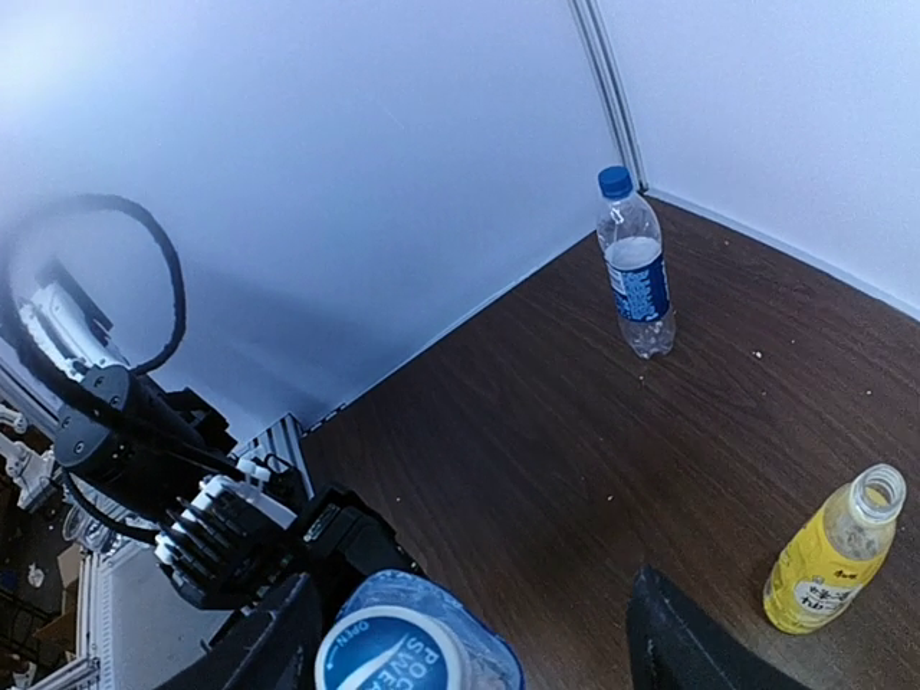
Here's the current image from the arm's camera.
After the wrist spins the camera 180 degrees about its viewing axis, where does the yellow bottle seen at 838,552 appear, right or left? left
Reading the image from its left edge, does the yellow bottle seen at 838,552 come later than the blue cap seen at 614,180? yes
Measuring in pixels up from the bottom edge of the photo, is the blue-capped bottle seen at 627,226 at a lesser height than the yellow bottle seen at 838,552? no
Cropping away the half of the image without the blue-capped bottle seen at 627,226, which half would be kept, right or left? right
If they were matching objects, which would take up fewer pixels in this wrist-camera shot, the blue-capped bottle seen at 627,226 or the yellow bottle seen at 838,552? the blue-capped bottle
